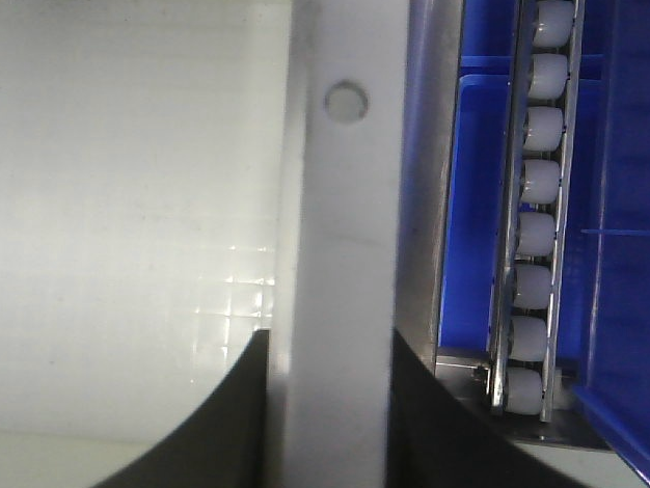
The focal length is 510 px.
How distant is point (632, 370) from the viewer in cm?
30.1

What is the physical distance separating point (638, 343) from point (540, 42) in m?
0.20

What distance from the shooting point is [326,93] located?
73 millimetres

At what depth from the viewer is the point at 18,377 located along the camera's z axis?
29.8cm

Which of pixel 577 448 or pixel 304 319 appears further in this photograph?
pixel 577 448

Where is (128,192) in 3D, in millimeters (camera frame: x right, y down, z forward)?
(-114, -30, 298)

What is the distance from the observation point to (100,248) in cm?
29.9

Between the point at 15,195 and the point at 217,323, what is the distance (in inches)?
5.49

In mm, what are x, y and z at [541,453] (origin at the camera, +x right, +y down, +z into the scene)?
(130, 126, 318)

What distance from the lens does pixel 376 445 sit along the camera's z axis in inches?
2.97

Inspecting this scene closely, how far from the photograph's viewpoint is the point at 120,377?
29.7 cm

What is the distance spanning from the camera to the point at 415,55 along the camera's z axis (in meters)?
0.30

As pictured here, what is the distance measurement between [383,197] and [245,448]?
0.133 ft

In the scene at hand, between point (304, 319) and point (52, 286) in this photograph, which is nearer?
point (304, 319)

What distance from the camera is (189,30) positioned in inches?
11.72

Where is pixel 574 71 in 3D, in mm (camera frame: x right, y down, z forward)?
(167, -116, 345)

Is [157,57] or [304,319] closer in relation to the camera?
[304,319]

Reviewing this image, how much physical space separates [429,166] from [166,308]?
182 mm

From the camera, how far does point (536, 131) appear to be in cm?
34.5

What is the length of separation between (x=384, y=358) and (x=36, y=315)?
0.28 m

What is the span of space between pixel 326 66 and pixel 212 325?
0.24 meters
